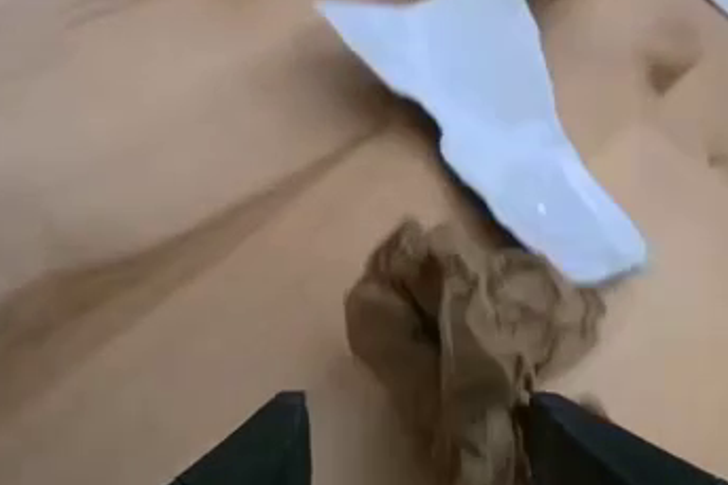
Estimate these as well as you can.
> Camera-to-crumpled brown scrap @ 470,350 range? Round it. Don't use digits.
Five inches.
